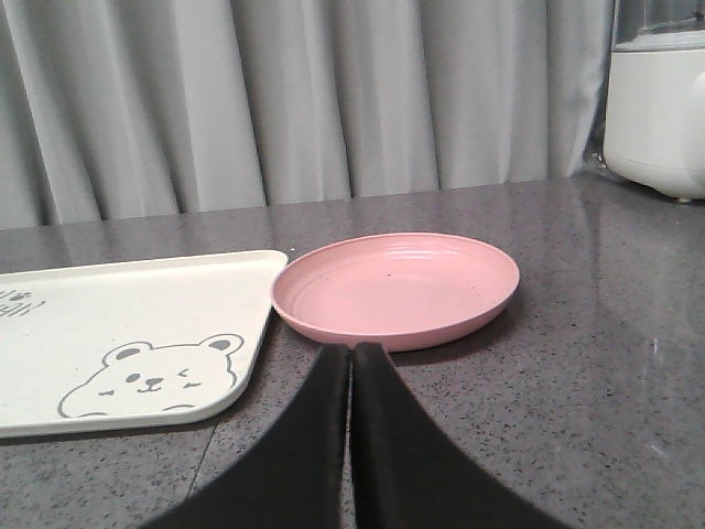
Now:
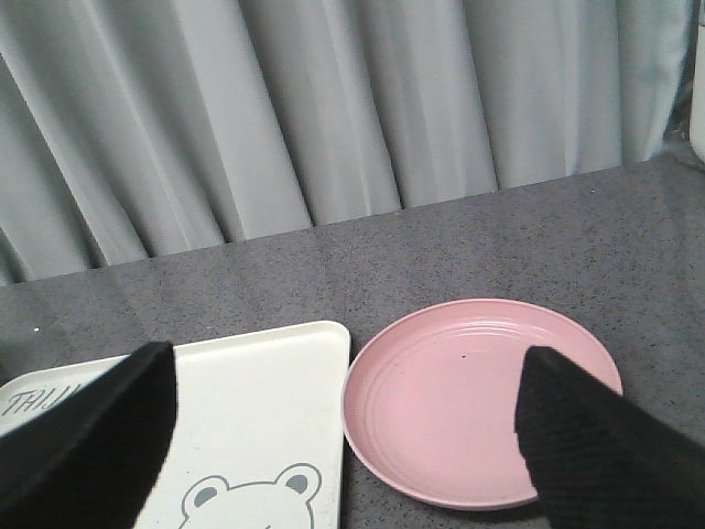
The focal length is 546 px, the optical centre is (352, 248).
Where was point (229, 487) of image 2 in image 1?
[153, 348]
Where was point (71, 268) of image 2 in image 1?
[22, 224]
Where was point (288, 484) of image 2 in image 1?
[210, 345]
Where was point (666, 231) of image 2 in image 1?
[577, 216]
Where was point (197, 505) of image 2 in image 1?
[119, 358]
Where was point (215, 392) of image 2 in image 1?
[151, 295]
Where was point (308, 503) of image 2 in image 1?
[228, 355]
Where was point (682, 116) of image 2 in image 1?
[599, 142]
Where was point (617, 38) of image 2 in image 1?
[547, 66]
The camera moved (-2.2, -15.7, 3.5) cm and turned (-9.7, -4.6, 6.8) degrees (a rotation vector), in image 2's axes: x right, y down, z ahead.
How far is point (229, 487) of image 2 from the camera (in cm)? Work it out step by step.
In image 1: (153, 348)
Lens distortion: small
Without the rotation = (153, 348) rotated by (9.7, 4.6, -6.8) degrees = (212, 273)
Parallax in y = 273 − 487 = -214 px
Pixels from centre = 273 − 248 = 25 px
Depth = (focal length × move down − pixels from centre × move ahead) / parallax = (546 × (-15.7) − 25 × 3.5) / (-214) = (-8572.2 − 87.5) / (-214) = -8659.7 / (-214) = 40.5 cm
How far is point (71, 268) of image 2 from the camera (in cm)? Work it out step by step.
In image 1: (22, 224)
Lens distortion: small
Without the rotation = (22, 224) rotated by (9.7, 4.6, -6.8) degrees = (69, 169)
Parallax in y = 169 − 268 = -99 px
Pixels from centre = 169 − 248 = -79 px
Depth = (focal length × move down − pixels from centre × move ahead) / parallax = (546 × (-15.7) − (-79) × 3.5) / (-99) = (-8572.2 − (-276.5)) / (-99) = -8295.7 / (-99) = 83.8 cm
